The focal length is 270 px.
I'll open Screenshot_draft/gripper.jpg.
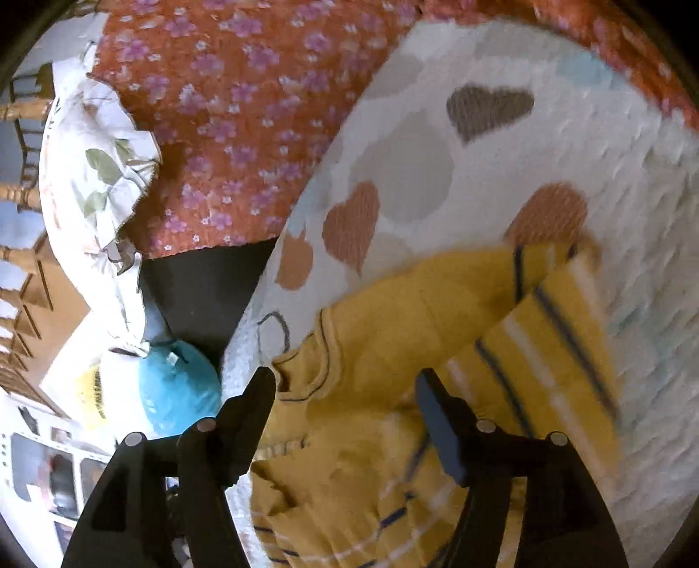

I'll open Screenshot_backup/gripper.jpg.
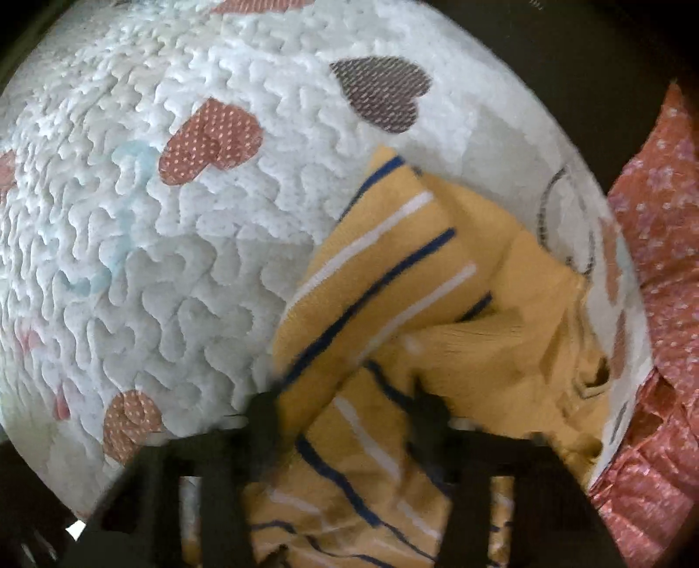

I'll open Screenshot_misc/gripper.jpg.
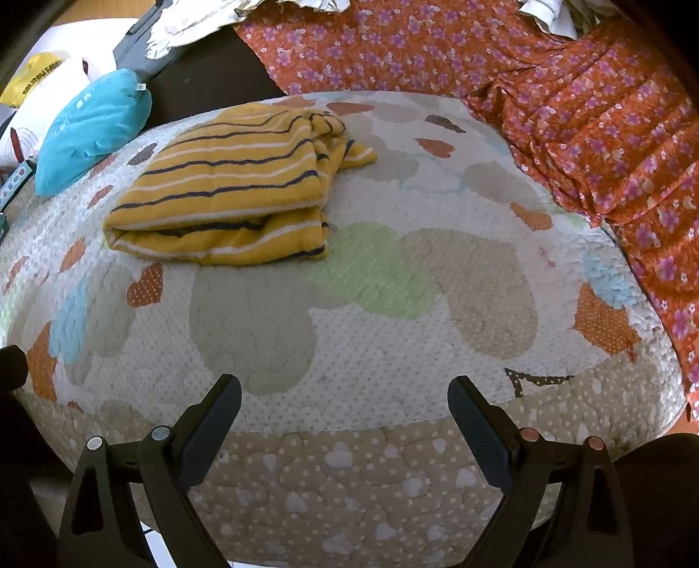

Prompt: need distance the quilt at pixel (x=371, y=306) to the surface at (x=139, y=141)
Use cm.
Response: 63.8 centimeters

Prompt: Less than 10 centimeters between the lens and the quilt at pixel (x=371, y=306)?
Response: nope

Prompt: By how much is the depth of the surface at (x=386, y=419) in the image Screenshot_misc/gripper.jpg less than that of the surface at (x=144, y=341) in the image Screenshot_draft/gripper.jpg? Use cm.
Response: 24.9 centimeters

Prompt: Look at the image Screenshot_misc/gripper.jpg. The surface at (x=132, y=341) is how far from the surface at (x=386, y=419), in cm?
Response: 17.9 centimeters

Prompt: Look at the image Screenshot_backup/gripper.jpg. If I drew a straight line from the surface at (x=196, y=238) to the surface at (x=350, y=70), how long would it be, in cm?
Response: 14.5 centimeters

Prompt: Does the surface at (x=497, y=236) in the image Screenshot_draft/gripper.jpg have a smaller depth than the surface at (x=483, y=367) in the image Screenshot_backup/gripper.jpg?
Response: nope

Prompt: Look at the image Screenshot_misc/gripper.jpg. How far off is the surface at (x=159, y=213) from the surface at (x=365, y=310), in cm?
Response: 16.7 centimeters

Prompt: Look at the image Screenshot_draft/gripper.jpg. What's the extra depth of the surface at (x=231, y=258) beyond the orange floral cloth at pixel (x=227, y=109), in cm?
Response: 18.9 centimeters

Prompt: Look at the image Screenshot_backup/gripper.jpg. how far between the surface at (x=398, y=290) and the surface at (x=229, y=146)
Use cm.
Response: 11.7 centimeters

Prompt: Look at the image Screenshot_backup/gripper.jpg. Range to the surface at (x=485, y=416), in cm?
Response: 11.1 centimeters

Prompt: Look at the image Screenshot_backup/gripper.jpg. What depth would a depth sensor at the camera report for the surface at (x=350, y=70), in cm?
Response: 13.0 centimeters

